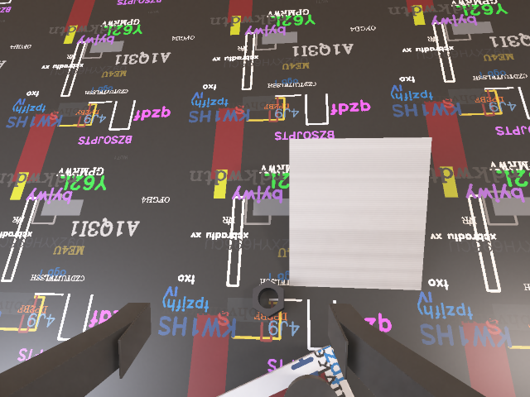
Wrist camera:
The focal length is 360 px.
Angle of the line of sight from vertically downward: 24°
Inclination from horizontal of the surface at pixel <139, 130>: 0°
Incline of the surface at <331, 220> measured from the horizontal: 34°
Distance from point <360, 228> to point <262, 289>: 7 cm
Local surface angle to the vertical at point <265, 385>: 90°
